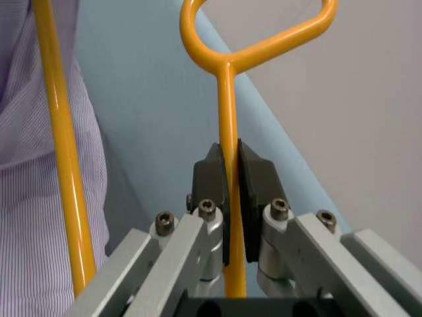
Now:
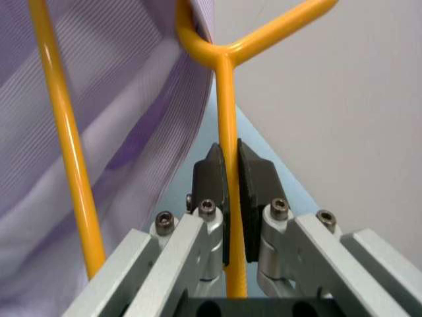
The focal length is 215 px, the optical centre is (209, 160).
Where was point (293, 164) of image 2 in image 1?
[320, 175]
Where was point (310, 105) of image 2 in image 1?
[343, 119]
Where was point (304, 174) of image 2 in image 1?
[331, 186]
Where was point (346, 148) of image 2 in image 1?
[376, 166]
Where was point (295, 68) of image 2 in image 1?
[330, 80]
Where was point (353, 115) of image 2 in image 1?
[386, 135]
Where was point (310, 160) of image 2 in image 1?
[338, 173]
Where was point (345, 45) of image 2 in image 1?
[385, 64]
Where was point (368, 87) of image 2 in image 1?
[406, 109]
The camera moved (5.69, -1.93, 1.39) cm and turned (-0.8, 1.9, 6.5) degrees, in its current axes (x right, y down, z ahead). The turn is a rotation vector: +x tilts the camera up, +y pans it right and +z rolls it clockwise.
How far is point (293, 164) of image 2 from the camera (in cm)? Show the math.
Same point in image 1: (320, 175)
Lens distortion: small
Corrected for the turn = (320, 175) rotated by (0.8, -1.9, -6.5) degrees = (312, 160)
Parallax in x = 312 - 293 = 19 px
Pixels from centre = 312 - 209 = 103 px
Depth = (focal length · move right - pixels from centre · move ahead) / parallax = (215 · 5.69 - 103 · 1.39) / 19 = (1223.35 - 143.17) / 19 = 1080.18 / 19 = 56.9 cm
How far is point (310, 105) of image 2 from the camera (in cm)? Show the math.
Same point in image 1: (343, 119)
Lens distortion: small, but non-square pixels can throw off triangulation
Depth by eye ≈ 53.5 cm
